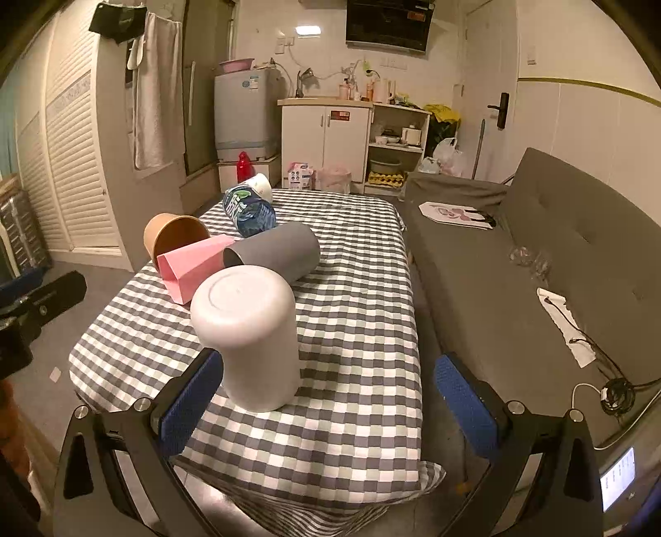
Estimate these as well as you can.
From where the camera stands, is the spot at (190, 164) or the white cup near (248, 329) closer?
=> the white cup near (248, 329)
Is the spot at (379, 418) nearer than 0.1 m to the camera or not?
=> no
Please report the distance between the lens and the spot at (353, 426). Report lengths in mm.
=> approx. 177 mm
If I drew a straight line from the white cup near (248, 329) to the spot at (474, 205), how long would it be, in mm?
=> approx. 1334 mm
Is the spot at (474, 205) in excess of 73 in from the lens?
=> no
